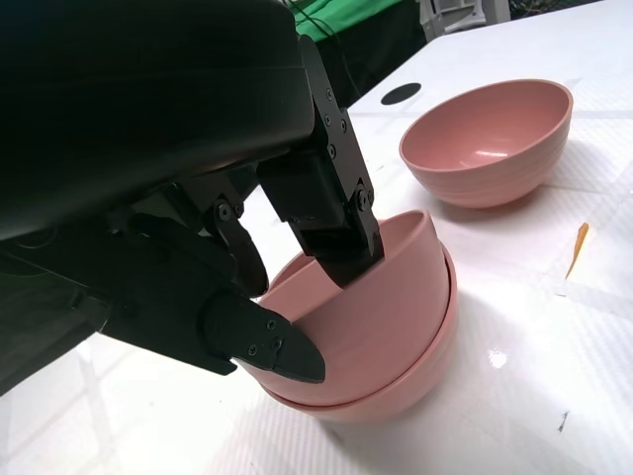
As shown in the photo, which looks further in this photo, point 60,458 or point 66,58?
point 60,458

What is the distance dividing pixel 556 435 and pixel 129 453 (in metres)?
0.271

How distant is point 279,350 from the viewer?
124mm

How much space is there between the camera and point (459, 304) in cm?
24.8

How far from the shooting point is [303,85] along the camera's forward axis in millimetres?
90

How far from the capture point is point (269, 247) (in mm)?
407

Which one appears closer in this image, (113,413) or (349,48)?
(113,413)

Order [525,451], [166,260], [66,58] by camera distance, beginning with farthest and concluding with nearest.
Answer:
[525,451]
[166,260]
[66,58]

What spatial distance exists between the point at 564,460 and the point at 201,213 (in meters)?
0.178

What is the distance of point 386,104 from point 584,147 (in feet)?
0.990

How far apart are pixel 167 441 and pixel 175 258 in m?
0.231

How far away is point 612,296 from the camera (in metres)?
0.206

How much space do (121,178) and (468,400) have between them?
0.650ft

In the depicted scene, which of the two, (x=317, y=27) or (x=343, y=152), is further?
(x=317, y=27)

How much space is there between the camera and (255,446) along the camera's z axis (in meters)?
0.236

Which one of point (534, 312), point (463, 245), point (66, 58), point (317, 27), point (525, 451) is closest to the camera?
point (66, 58)

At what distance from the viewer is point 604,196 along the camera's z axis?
0.258 metres

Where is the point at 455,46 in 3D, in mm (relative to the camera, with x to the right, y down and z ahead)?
(209, -299, 608)

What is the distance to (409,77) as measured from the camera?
1.943 feet

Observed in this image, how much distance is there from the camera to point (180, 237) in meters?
0.099

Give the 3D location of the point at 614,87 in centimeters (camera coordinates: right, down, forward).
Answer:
(25.8, -13.2, 34.2)

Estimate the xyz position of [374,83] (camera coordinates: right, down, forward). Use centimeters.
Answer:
(12.4, -36.4, 92.3)

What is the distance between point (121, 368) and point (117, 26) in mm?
372
